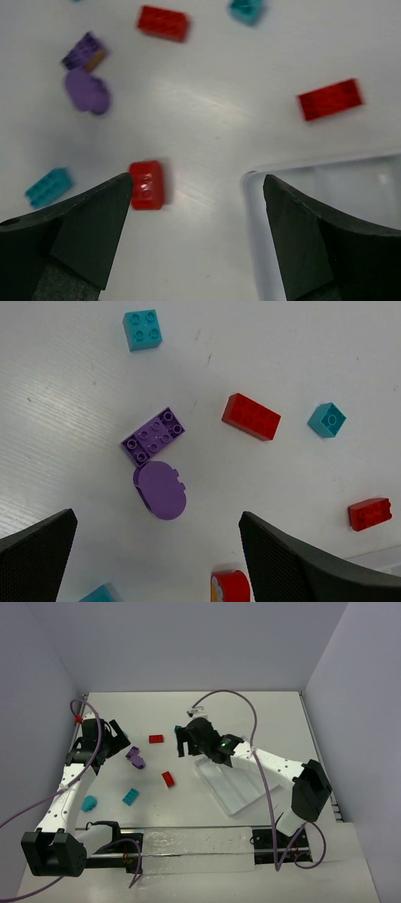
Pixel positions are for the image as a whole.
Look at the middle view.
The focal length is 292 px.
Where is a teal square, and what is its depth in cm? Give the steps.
Pixel: (142, 329)
Endpoints: (125, 334), (159, 326)
Span in the image = √((159 - 125)² + (334 - 326)²) = 35 px
Real span ≈ 3.4 cm
Depth = focal length × real span / span in the image = 292 × 3.4 / 35 = 28.4 cm
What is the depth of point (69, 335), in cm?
28.4
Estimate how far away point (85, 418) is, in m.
0.29
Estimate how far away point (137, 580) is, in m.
0.32
